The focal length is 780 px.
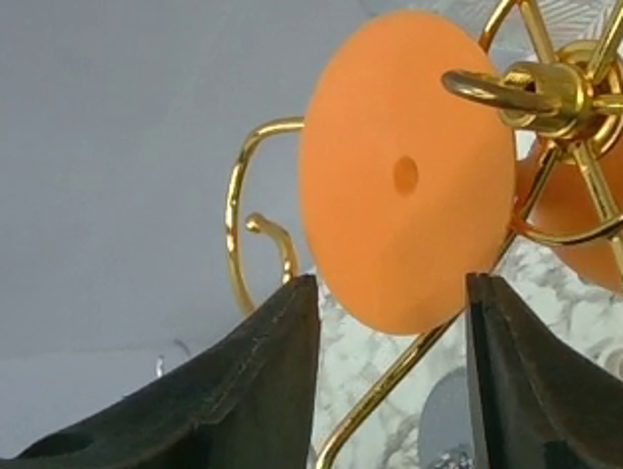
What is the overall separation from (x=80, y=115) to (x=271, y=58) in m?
0.142

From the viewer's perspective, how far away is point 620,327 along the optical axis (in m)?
0.508

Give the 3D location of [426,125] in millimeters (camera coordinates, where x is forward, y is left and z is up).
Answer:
(166, -25, 24)

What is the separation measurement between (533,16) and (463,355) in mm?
523

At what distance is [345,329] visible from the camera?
0.816 metres

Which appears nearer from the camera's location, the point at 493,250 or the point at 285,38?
the point at 493,250

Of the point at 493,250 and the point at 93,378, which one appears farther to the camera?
the point at 93,378

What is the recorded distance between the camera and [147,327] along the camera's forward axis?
3.126ft

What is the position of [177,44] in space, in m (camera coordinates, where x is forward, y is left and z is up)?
(0.526, 0.088, 0.126)

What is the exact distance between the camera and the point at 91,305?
86.1 centimetres

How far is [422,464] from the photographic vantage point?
0.669 m

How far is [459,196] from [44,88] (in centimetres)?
44.4

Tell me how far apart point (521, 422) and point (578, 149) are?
0.254ft

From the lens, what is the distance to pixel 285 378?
0.119 meters

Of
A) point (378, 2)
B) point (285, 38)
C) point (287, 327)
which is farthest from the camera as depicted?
point (285, 38)

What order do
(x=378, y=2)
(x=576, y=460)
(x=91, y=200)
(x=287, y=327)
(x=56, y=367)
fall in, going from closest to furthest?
(x=576, y=460), (x=287, y=327), (x=378, y=2), (x=91, y=200), (x=56, y=367)

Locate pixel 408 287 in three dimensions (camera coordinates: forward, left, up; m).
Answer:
(0.172, -0.022, -0.012)

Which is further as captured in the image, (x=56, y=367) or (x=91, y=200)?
(x=56, y=367)

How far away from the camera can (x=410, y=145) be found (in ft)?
0.562

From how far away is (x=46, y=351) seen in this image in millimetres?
940

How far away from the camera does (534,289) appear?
1.900 feet
